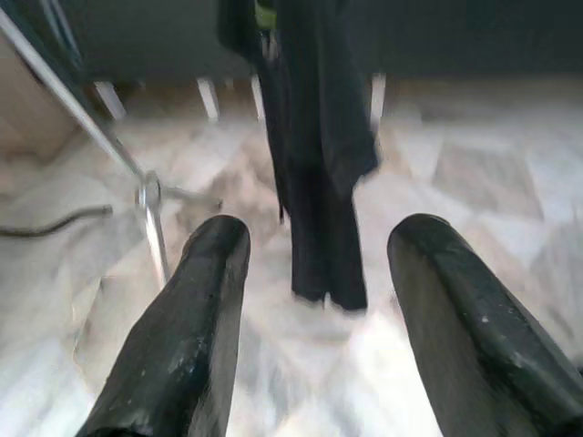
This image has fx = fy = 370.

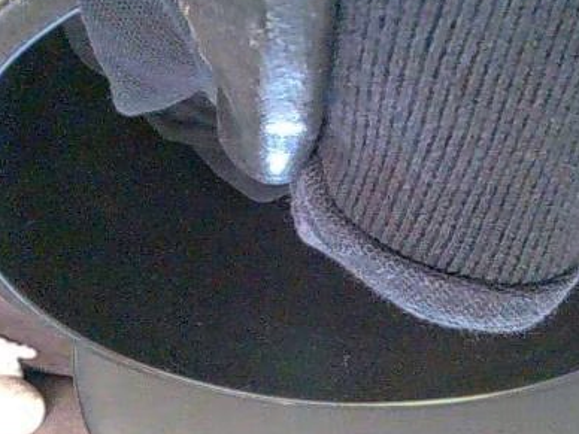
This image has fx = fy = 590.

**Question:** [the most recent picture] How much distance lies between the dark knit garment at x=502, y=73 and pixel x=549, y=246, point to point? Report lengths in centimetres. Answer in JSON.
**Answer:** {"value_cm": 1.9}

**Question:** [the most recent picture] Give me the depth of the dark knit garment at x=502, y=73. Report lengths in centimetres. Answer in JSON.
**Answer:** {"value_cm": 5.4}

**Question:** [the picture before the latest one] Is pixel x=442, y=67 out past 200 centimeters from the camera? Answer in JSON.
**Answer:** {"value": false}

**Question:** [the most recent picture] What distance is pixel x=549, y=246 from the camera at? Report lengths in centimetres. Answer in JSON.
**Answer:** {"value_cm": 6.1}

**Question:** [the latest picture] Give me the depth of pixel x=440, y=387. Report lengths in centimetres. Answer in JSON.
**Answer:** {"value_cm": 30.7}

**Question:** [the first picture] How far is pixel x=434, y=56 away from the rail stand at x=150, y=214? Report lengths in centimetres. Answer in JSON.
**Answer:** {"value_cm": 79.3}

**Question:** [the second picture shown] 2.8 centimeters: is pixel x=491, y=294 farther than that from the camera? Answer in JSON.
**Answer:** {"value": true}

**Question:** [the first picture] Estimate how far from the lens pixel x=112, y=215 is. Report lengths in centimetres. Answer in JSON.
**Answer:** {"value_cm": 108.1}

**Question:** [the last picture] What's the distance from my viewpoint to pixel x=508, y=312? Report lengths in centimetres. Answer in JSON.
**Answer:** {"value_cm": 6.3}

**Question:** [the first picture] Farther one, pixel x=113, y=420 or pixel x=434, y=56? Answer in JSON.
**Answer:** {"value": "pixel x=434, y=56"}

